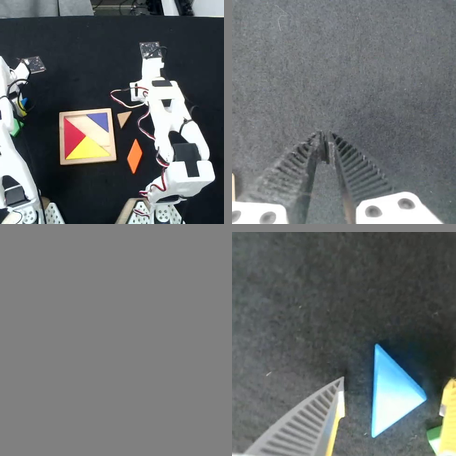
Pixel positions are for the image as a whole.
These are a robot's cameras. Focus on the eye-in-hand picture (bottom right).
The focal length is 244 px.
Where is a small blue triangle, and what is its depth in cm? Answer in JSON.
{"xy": [393, 393], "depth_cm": 10.9}
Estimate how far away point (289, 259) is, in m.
0.096
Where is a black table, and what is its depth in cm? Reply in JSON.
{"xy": [301, 286], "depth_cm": 10.0}
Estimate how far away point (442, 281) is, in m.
0.095
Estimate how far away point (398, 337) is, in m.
0.106
